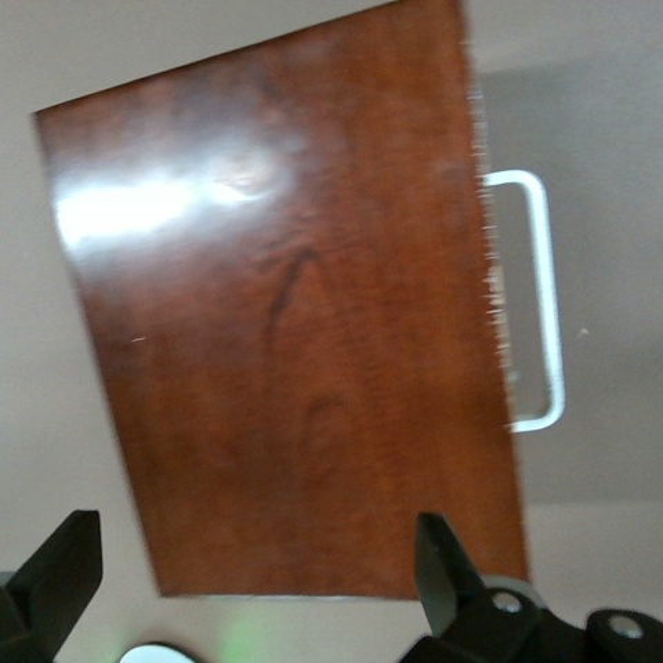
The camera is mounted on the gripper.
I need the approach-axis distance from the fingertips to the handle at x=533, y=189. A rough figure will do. 12in
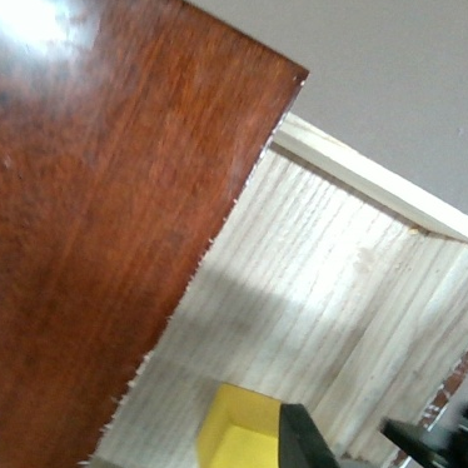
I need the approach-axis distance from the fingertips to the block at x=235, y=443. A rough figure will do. 4in
